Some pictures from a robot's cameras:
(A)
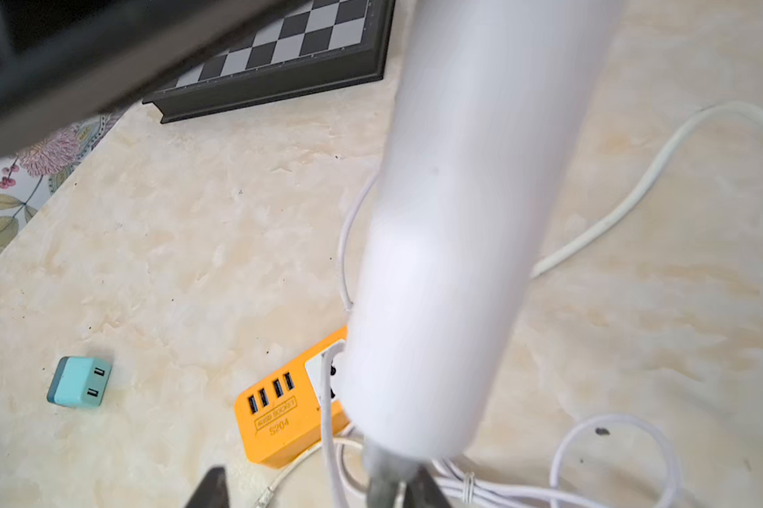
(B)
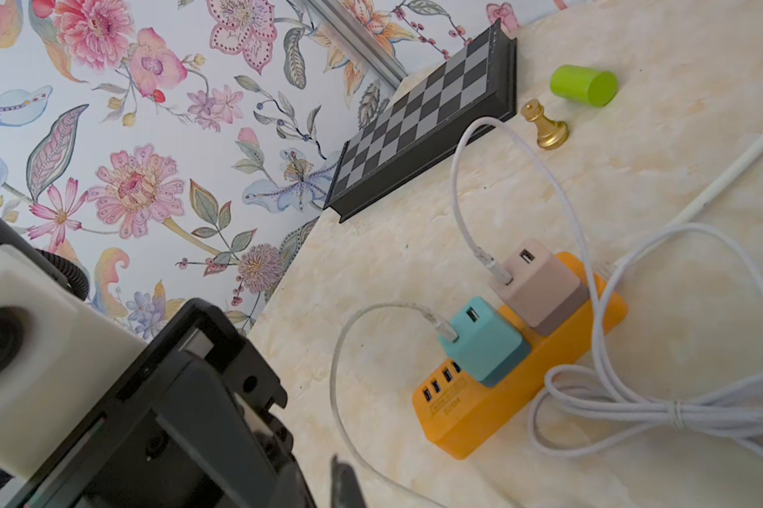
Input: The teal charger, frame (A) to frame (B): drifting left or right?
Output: right
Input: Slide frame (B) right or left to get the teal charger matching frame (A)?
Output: left
